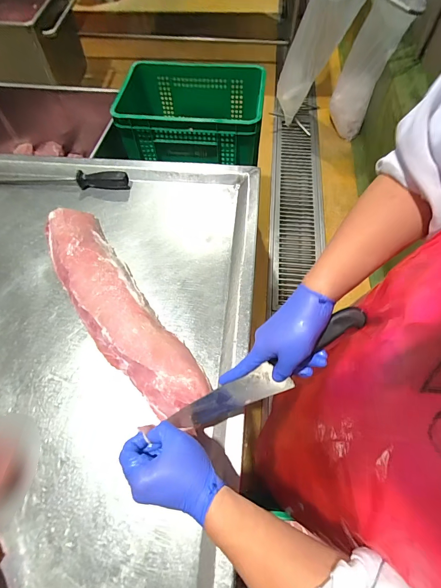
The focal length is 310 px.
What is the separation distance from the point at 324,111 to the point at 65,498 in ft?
8.651

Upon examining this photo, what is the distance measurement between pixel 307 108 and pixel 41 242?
2.289 metres

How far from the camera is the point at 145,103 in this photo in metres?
1.282

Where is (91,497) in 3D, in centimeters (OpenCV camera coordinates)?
(-20.0, 31.5, 48.5)

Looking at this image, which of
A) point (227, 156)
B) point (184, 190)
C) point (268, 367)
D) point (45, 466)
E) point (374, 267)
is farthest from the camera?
point (227, 156)

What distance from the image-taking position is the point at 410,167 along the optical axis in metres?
0.330

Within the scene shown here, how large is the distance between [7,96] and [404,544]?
5.922 ft

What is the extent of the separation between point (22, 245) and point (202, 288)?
0.423m

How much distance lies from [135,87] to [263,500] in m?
1.521

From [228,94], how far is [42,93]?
30.35 inches

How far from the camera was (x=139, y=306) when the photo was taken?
1.881ft

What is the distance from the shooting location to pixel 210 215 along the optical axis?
731 mm

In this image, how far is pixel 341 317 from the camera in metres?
0.405

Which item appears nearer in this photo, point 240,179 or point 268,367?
point 268,367

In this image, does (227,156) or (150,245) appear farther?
(227,156)

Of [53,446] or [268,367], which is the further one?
[53,446]

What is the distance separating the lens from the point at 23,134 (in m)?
1.447

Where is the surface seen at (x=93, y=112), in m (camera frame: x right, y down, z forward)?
(-0.549, -0.786, 1.356)

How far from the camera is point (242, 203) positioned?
2.384 ft

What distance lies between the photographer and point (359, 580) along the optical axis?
25.7 cm

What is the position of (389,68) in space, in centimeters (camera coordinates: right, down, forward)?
(98.6, -132.0, 183.3)

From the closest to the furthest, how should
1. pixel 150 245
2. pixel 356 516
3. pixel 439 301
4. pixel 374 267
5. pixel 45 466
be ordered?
pixel 439 301
pixel 356 516
pixel 374 267
pixel 45 466
pixel 150 245

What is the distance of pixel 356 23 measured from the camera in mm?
2082
